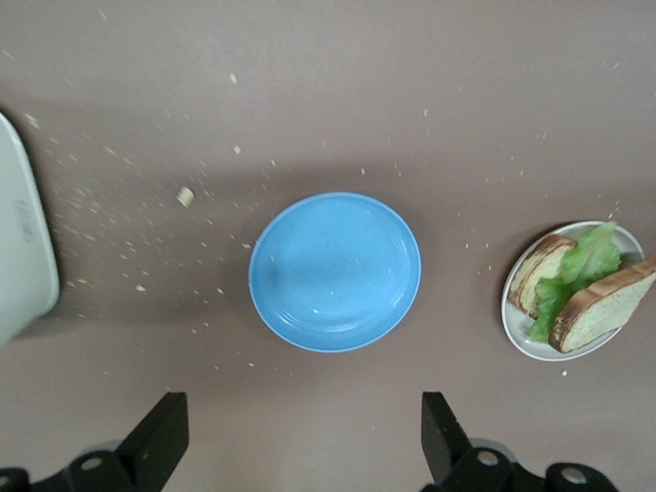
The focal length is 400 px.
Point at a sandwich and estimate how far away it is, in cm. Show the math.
Location: (570, 284)
Opposite edges: (535, 341), (614, 242)
Size in the image = √((614 - 535)² + (341 - 242)²) = 127 px
Physical size ≈ 15.2 cm
Depth = focal length · physical size / size in the image = 400 · 15.2 / 127 = 47.9 cm
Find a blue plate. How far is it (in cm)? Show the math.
Location: (335, 271)
Opposite edges: (249, 272), (419, 272)
Size in the image = 419 - 249 = 170 px
Physical size ≈ 19.8 cm
Depth = focal length · physical size / size in the image = 400 · 19.8 / 170 = 46.6 cm
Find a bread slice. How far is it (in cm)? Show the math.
Location: (540, 263)
Opposite edges: (519, 308), (559, 235)
Size in the image = √((559 - 519)² + (308 - 235)²) = 83 px
Physical size ≈ 9.8 cm
Depth = focal length · physical size / size in the image = 400 · 9.8 / 83 = 47.2 cm
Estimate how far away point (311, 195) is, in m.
0.441
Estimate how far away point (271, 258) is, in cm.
45.2
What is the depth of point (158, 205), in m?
0.424
